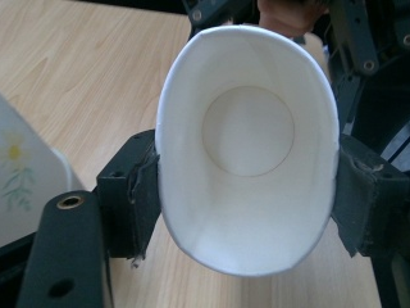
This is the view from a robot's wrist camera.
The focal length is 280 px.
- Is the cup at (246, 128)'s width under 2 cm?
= No.
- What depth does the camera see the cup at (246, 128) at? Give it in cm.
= 13.0
